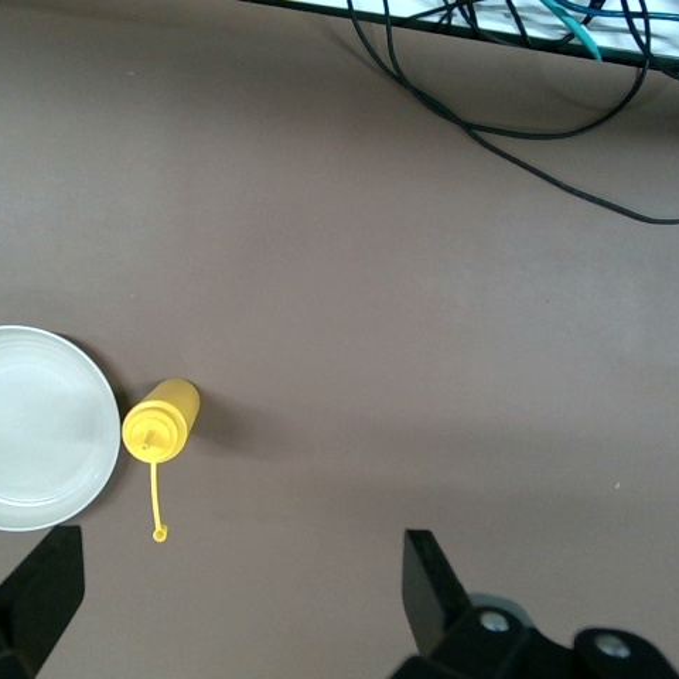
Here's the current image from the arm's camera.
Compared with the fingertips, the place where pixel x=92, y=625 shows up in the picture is lower.
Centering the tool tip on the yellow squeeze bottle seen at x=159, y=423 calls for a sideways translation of 8 centimeters to the left.
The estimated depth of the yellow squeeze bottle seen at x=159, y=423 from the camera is 39 centimeters.
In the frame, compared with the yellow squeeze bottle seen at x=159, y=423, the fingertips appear lower.
